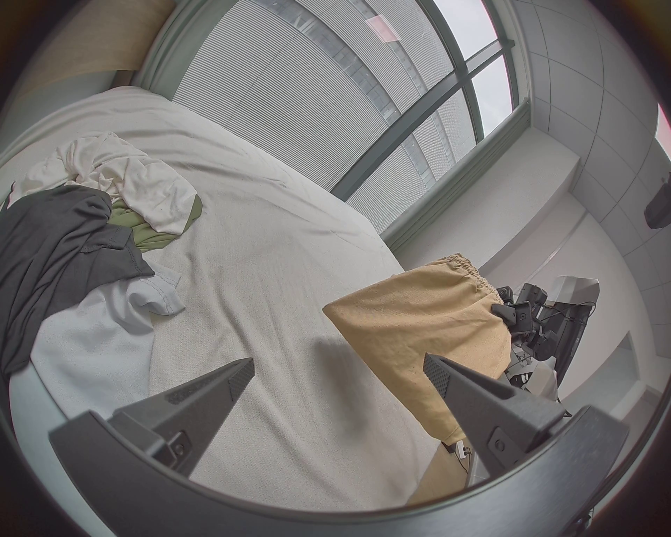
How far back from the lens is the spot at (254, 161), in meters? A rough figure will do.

0.65

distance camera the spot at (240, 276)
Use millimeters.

278

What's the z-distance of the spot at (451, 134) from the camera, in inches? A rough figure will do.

50

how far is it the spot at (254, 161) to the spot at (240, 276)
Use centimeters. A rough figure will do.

62

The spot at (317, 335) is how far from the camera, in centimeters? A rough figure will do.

31

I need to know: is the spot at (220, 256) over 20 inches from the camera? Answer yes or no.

no

